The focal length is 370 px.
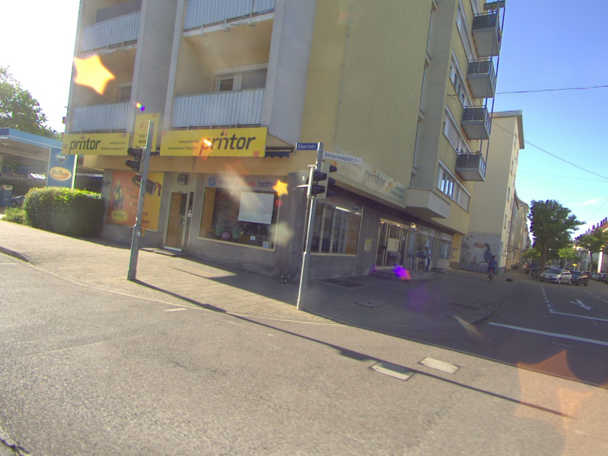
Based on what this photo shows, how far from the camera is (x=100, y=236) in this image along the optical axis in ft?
54.1

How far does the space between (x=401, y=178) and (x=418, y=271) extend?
6.56 meters

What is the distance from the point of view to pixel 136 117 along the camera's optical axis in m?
13.0

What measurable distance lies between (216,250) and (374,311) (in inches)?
243

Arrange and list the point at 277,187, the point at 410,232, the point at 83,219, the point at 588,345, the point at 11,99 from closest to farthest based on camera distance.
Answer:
the point at 588,345, the point at 277,187, the point at 83,219, the point at 410,232, the point at 11,99

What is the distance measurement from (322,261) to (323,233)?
3.54 ft

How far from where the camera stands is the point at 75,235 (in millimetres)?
15712

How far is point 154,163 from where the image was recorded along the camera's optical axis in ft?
47.6

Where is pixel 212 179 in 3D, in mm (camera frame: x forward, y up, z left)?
(13199, 1613, 3146)

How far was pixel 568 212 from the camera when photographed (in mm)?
46062

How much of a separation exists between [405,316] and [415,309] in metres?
1.25

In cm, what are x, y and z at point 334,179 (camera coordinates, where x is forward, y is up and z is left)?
(1079, 133, -90)

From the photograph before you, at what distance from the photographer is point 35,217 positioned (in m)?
17.3

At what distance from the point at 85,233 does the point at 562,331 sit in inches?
680

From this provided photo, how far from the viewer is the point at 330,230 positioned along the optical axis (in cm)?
1401

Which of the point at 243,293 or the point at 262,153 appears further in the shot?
the point at 262,153

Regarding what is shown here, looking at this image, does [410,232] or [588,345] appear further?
[410,232]

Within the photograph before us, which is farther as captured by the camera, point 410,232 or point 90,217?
point 410,232

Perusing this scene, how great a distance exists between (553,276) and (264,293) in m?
36.6

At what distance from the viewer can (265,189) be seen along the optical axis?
11.9 meters

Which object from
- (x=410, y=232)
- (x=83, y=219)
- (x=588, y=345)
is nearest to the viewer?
(x=588, y=345)

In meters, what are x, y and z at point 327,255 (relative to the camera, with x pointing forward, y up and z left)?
(13.15, -0.92, -0.86)

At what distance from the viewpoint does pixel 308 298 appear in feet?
30.9
